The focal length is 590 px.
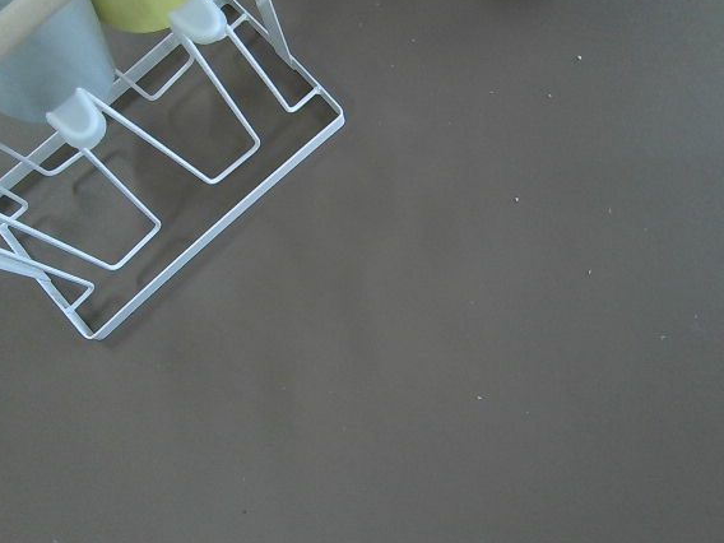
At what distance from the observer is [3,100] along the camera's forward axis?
12.37 inches

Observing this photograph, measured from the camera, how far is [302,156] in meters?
0.407

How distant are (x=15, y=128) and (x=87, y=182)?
0.070 meters

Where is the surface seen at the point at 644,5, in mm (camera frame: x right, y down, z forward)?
(196, -185, 412)

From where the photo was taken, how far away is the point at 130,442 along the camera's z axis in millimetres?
381

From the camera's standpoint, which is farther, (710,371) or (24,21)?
(710,371)

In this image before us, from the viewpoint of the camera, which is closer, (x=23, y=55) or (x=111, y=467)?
(x=23, y=55)

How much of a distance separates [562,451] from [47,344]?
0.341 m

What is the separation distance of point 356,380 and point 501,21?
268 millimetres

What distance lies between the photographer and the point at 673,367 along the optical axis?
0.370 metres

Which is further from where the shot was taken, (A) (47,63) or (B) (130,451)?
(B) (130,451)

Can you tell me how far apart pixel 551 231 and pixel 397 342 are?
12.4 centimetres

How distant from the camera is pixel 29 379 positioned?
0.392 meters

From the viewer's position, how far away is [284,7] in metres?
0.428

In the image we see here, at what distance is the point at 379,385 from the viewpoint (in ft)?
1.242

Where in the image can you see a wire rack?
[140, 168]

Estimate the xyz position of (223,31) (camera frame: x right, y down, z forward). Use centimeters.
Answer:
(-6.0, -10.4, 25.6)

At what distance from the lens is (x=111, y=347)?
392mm
